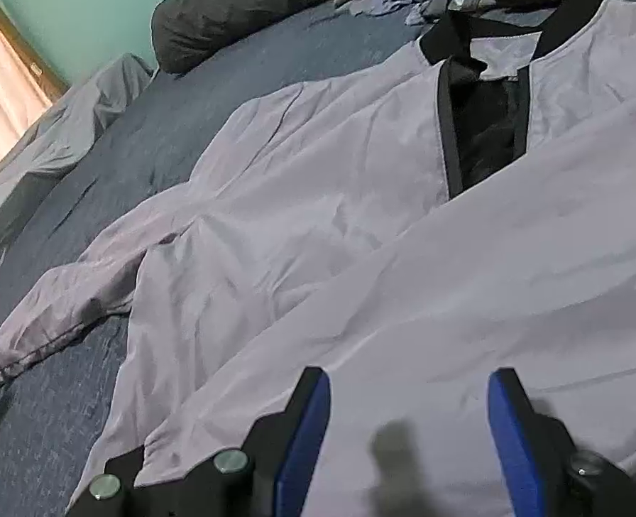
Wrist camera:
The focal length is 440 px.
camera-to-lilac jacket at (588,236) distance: 16.4cm
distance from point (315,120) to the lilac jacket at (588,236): 25.8cm
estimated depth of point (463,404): 14.2cm
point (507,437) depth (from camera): 9.2cm
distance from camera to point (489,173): 23.0cm
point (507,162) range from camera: 23.0cm
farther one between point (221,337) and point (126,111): Point (126,111)
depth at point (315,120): 36.4cm
